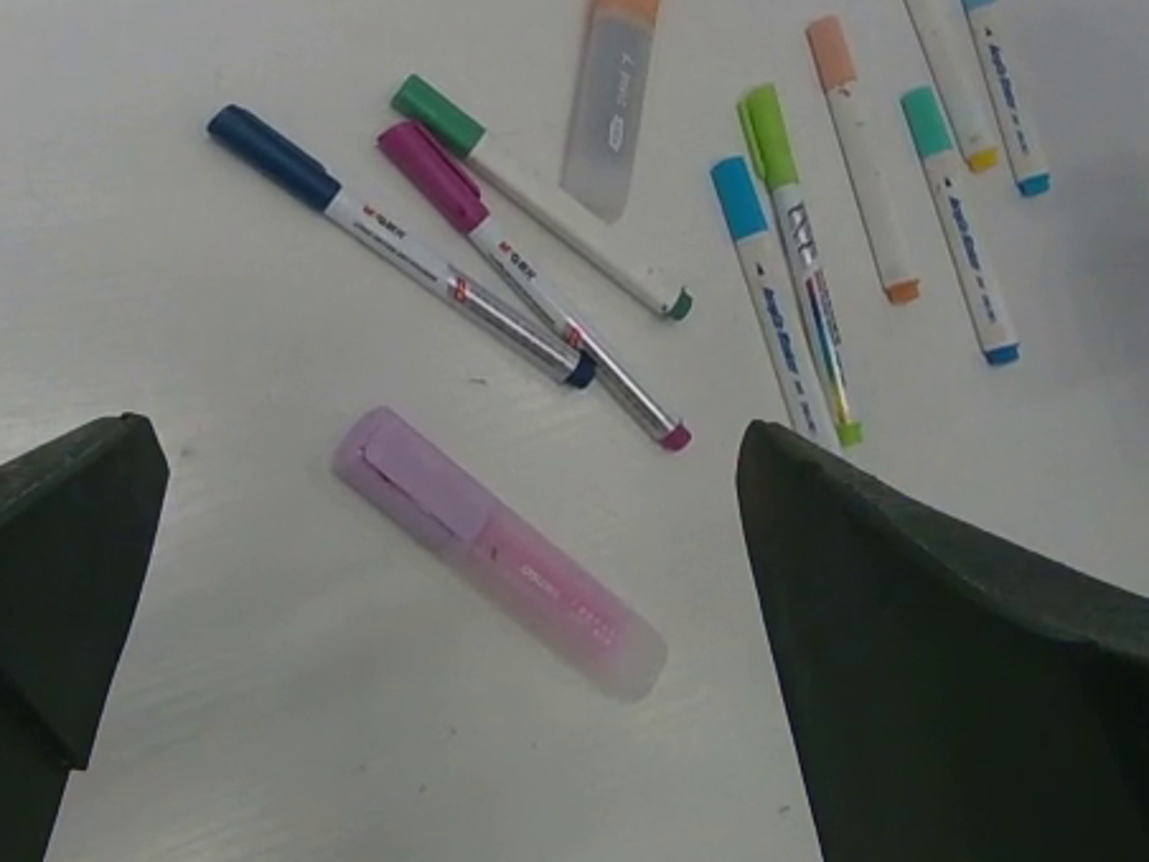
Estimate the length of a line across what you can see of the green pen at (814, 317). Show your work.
Actual size ≈ 13.9 cm
Edge pixels: (754, 91), (849, 447)
Size in pixels = √((849 − 754)² + (447 − 91)²) = 368 px
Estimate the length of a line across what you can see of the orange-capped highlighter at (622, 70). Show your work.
Actual size ≈ 2.3 cm
Edge pixels: (583, 64), (646, 75)
Size in pixels = √((646 − 583)² + (75 − 64)²) = 64 px
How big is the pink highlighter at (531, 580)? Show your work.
Actual size ≈ 12.2 cm
Edge pixels: (349, 430), (655, 683)
Size in pixels = √((655 − 349)² + (683 − 430)²) = 397 px
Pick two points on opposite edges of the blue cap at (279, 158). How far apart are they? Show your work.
Actual size ≈ 4.0 cm
Edge pixels: (218, 114), (331, 196)
Size in pixels = √((331 − 218)² + (196 − 114)²) = 140 px
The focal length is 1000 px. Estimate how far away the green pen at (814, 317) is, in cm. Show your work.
Distance from the camera = focal length × actual size ÷ size in pixels = 1000 × 13.9 ÷ 368 = 37.8 cm
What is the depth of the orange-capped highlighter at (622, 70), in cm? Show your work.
Distance from the camera = focal length × actual size ÷ size in pixels = 1000 × 2.3 ÷ 64 = 35.9 cm
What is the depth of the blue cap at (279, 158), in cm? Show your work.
Distance from the camera = focal length × actual size ÷ size in pixels = 1000 × 4.0 ÷ 140 = 28.6 cm
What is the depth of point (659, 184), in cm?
36.1
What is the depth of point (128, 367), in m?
0.269
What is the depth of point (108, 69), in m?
0.288
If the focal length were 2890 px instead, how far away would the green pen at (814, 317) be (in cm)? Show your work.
Distance from the camera = focal length × actual size ÷ size in pixels = 2890 × 13.9 ÷ 368 = 109.2 cm
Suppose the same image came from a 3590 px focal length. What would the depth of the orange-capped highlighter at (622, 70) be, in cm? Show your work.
Distance from the camera = focal length × actual size ÷ size in pixels = 3590 × 2.3 ÷ 64 = 129.0 cm
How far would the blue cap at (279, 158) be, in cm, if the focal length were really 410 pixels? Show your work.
Distance from the camera = focal length × actual size ÷ size in pixels = 410 × 4.0 ÷ 140 = 11.7 cm
